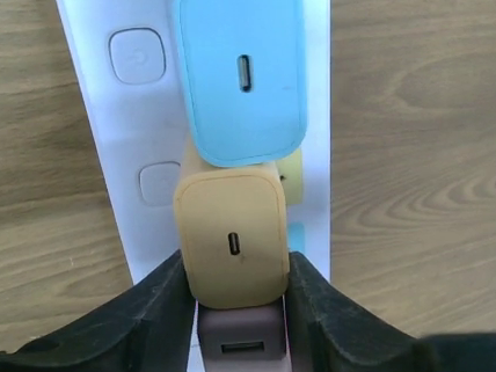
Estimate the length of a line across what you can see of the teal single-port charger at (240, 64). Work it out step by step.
Actual size: about 2.8 cm
Endpoints: (180, 72), (304, 56)
Size in the image = sqrt((304 - 180)^2 + (72 - 56)^2) = 125 px
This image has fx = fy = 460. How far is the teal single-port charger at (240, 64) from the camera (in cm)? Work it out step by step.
Distance = focal length * actual size / size in the image = 460 * 2.8 / 125 = 10.3 cm
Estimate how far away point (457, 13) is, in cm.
21.6
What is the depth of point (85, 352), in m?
0.071
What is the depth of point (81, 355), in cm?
7.0
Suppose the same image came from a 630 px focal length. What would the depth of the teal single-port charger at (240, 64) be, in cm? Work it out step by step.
Distance = focal length * actual size / size in the image = 630 * 2.8 / 125 = 14.1 cm
